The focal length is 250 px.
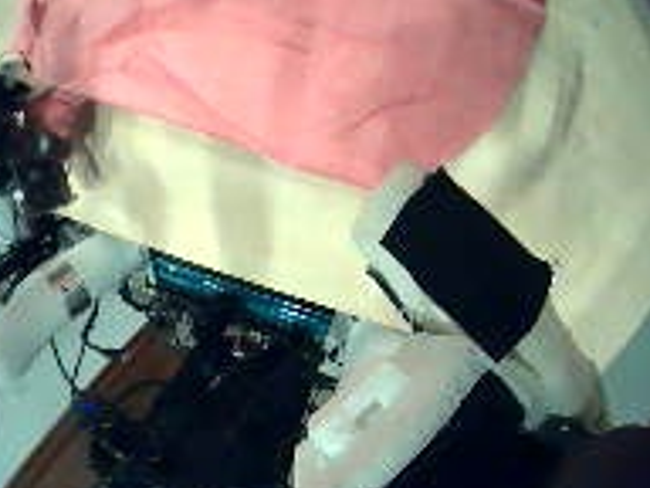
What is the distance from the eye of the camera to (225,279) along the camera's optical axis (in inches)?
14.17

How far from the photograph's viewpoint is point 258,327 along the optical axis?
39.7cm

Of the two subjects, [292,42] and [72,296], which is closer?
[292,42]

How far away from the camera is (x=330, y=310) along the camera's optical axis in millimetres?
340

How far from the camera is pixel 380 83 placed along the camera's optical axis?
164 millimetres

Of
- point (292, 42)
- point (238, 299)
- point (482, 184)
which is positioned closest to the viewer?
point (292, 42)

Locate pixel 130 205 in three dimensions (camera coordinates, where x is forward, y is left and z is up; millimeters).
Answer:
(269, 250, 56)

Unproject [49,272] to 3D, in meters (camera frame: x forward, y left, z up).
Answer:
(0.218, 0.374, -0.034)

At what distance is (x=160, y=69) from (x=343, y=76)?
16.4 cm

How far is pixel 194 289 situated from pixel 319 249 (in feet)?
0.878

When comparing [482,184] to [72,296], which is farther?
[72,296]

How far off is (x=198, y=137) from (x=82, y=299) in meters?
0.290

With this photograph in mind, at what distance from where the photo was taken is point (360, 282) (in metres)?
0.258

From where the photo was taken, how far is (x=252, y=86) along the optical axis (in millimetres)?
179

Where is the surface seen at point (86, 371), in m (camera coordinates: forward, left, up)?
(0.948, 1.353, -0.747)

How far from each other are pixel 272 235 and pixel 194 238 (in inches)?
4.06

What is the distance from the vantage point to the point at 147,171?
240 millimetres

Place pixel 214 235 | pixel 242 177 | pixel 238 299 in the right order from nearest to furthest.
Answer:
pixel 242 177, pixel 214 235, pixel 238 299

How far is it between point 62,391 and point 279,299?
1.637m

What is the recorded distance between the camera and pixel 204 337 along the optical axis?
33.2cm

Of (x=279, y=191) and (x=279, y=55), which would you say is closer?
(x=279, y=55)

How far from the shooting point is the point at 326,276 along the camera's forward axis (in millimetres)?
263

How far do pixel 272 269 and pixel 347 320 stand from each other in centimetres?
12.2
